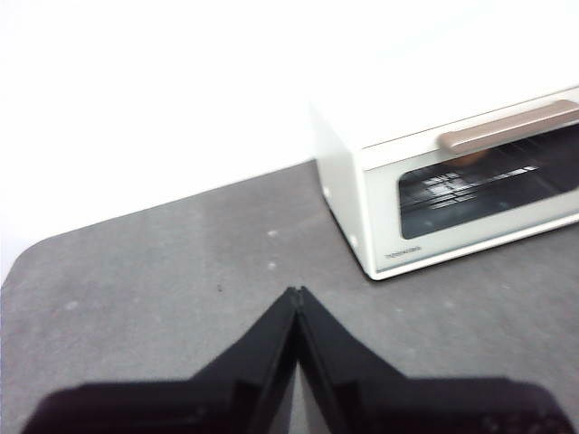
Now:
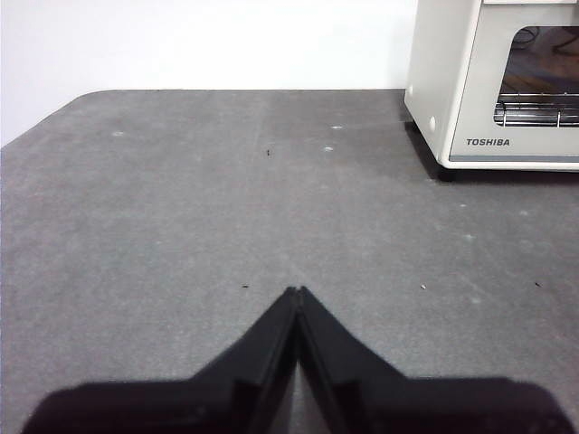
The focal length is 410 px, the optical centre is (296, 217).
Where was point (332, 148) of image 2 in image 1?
[275, 264]
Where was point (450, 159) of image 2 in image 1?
[377, 272]
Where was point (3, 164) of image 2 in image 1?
out of view
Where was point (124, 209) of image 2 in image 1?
hidden
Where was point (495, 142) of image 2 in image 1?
[408, 250]
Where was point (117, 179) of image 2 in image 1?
[89, 372]
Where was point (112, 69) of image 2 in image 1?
[39, 221]
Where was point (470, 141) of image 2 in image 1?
[389, 256]
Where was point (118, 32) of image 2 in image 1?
[34, 188]
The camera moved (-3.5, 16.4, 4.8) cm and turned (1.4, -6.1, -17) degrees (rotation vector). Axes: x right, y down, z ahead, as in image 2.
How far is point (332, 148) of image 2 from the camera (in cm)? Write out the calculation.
Same point in image 1: (275, 264)
Lens distortion: small
With the camera's turn undone = (275, 264) rotated by (-1.4, 6.1, 17) degrees = (304, 272)
Parallax in y = 272 - 148 = 124 px
Pixels from centre = 272 - 217 = 55 px
Depth = (focal length * move down - pixels from centre * move ahead) / parallax = (410 * 16.4 - 55 * 4.8) / 124 = (6724 - 264) / 124 = 6460 / 124 = 52.1 cm
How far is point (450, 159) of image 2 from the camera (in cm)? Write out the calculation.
Same point in image 1: (377, 272)
Lens distortion: small
With the camera's turn undone = (377, 272) rotated by (-1.4, 6.1, 17) degrees = (401, 312)
Parallax in y = 312 - 159 = 153 px
Pixels from centre = 312 - 217 = 95 px
Depth = (focal length * move down - pixels from centre * move ahead) / parallax = (410 * 16.4 - 95 * 4.8) / 153 = (6724 - 456) / 153 = 6268 / 153 = 41.0 cm
